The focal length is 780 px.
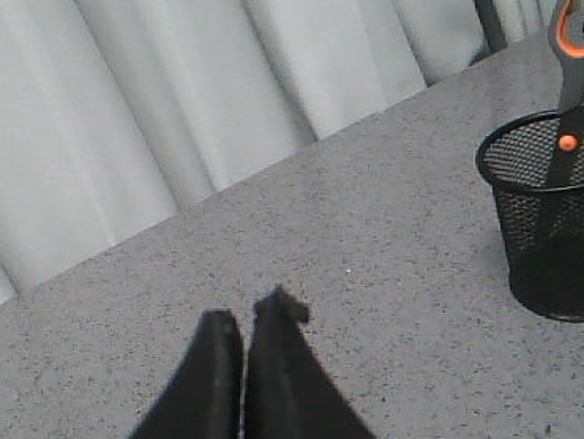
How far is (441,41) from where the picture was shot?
825 mm

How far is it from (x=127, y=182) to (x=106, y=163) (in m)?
0.028

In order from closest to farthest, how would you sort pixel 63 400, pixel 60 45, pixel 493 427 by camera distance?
pixel 493 427
pixel 63 400
pixel 60 45

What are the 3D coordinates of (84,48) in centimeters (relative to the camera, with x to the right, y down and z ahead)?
(-16.9, -13.9, 61.8)

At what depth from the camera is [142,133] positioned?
2.269 ft

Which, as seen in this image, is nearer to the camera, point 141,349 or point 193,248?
point 141,349

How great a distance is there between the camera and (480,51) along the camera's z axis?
0.849m

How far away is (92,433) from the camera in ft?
1.673

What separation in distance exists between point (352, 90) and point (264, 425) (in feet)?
2.243

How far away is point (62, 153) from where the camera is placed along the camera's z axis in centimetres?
64.7

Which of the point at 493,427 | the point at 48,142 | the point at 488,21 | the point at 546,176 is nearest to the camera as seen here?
the point at 493,427

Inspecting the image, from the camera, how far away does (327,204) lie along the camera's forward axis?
2.156 feet

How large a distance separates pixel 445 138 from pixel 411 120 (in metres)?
0.052

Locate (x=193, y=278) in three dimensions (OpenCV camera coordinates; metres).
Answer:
(-0.079, 0.047, 0.621)

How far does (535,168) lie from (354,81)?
283mm

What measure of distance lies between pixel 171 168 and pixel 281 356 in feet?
2.097

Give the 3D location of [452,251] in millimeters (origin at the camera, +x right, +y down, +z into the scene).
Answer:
(113, 22, 563)

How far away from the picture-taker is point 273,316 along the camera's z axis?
111 millimetres

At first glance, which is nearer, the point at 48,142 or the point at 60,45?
the point at 60,45

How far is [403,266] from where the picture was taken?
22.24 inches

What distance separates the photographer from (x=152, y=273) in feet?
2.109

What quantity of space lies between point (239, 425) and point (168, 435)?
0.057 feet

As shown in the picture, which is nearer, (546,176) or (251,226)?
(546,176)
